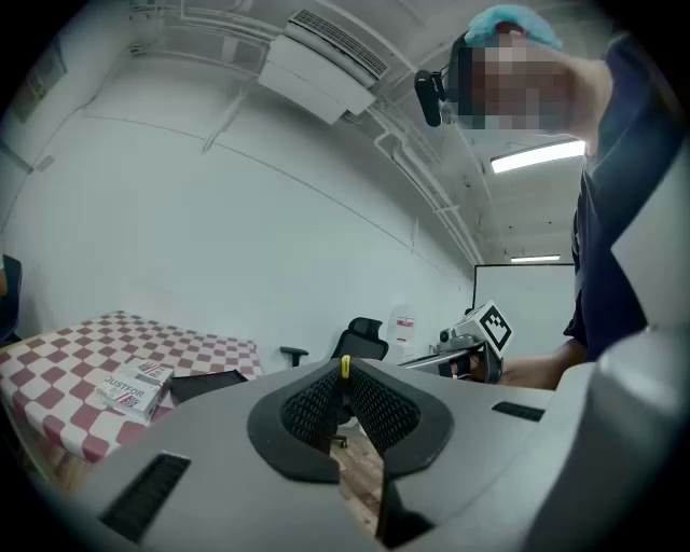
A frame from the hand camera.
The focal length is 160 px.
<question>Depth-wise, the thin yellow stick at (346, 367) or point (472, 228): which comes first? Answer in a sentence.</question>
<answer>Comparing the thin yellow stick at (346, 367) with point (472, 228), the nearer to the camera is the thin yellow stick at (346, 367).</answer>
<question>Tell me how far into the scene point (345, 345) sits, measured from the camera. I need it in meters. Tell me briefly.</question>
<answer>The camera sees point (345, 345) at a depth of 1.35 m.</answer>
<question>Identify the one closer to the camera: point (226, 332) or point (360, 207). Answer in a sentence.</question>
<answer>Comparing point (226, 332) and point (360, 207), the smaller distance from the camera belongs to point (226, 332).</answer>
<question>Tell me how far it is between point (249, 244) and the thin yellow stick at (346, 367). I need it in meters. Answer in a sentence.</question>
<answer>Point (249, 244) and the thin yellow stick at (346, 367) sit about 1.23 m from each other.</answer>
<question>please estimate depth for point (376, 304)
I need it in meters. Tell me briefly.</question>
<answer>The camera sees point (376, 304) at a depth of 1.75 m.</answer>
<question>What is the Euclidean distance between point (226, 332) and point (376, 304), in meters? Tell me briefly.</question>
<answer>The distance of point (226, 332) from point (376, 304) is about 1.42 m.</answer>
